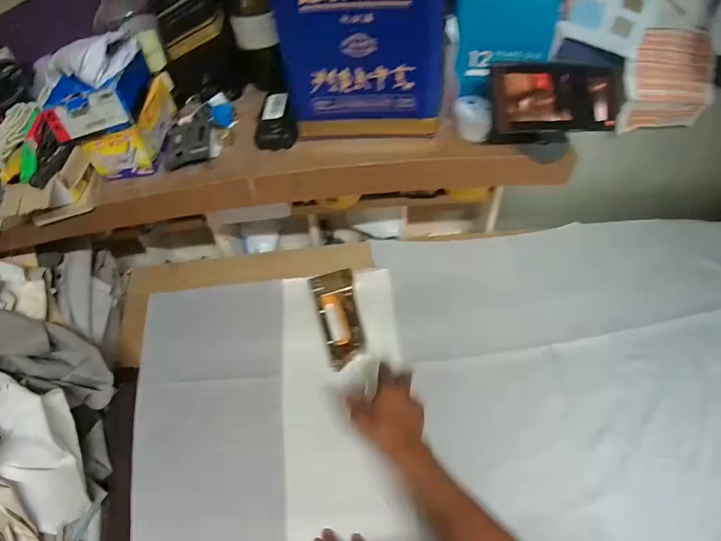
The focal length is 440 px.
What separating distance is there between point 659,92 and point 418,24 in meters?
0.555

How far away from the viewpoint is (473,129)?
478 mm

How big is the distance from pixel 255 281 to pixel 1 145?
50.7 centimetres

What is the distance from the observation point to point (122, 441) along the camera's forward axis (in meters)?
0.639

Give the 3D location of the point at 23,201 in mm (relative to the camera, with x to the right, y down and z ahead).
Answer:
(-398, -91, 399)

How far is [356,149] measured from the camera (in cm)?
51.1

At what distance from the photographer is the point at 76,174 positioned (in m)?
0.435

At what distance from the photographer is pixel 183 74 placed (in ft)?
1.855

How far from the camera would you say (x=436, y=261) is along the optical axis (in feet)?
2.552

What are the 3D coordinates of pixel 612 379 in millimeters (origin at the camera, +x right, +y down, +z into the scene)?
(444, 180, 648)

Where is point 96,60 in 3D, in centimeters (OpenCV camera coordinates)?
(-27.5, -23.1, 36.1)

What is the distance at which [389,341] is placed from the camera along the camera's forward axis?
0.711 meters

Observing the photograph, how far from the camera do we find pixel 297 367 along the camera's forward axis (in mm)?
690

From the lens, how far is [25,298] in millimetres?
525
